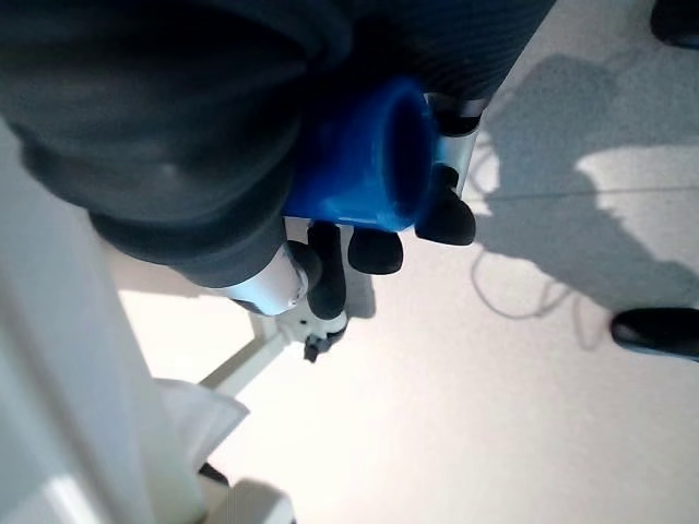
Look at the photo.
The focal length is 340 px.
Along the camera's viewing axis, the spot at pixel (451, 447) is 74.9 cm out.
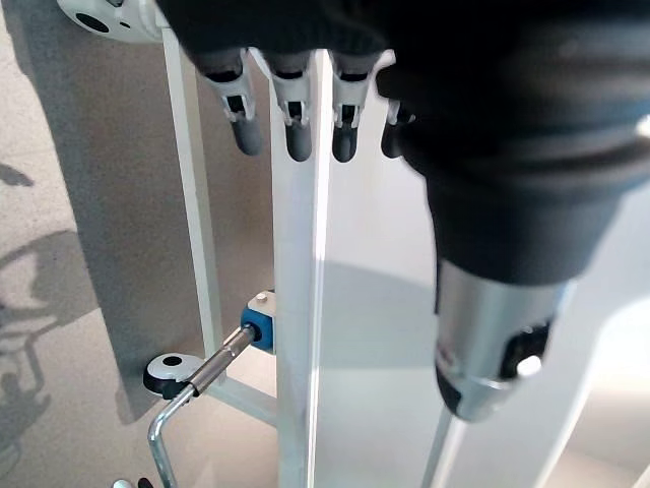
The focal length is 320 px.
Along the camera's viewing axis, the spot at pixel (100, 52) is 50.7 cm out.
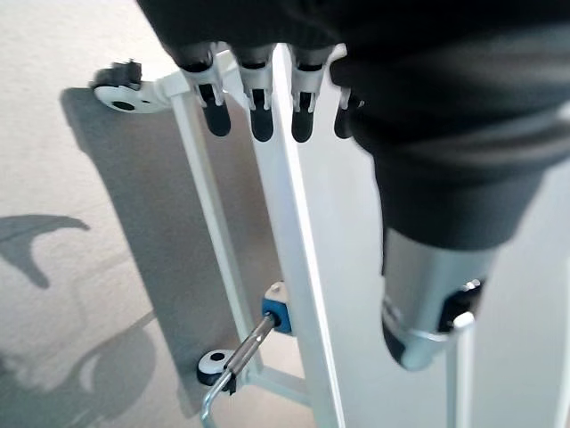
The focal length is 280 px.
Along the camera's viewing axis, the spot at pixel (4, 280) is 46.2 cm out.
